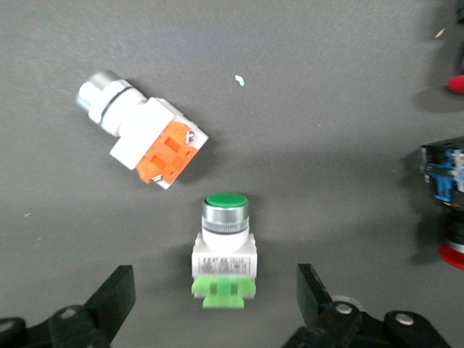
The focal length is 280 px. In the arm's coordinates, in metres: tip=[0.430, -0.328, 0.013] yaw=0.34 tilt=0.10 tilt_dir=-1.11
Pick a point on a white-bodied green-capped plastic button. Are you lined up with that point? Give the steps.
White-bodied green-capped plastic button: pixel (223, 250)
Spot straight below the gripper: (216, 283)
Error right in the image: about 0.004 m
Error up in the image: about 0.021 m
Image right, in the arm's axes = (cos(yaw), sin(yaw)) = (cos(0.34), sin(0.34)) = (0.943, 0.333)
Image up, in the arm's axes = (-sin(yaw), cos(yaw)) = (-0.333, 0.943)
Move = error right * image right + error up * image up = 0.004 * (0.943, 0.333) + 0.021 * (-0.333, 0.943) = (-0.003, 0.021) m
Target = tip + move = (0.430, -0.328) + (-0.003, 0.021) = (0.427, -0.307) m
Length of the move = sqrt((-0.003)^2 + 0.021^2) = 0.021 m
Lined up (within 0.02 m)? 0.021 >= 0.02, so no
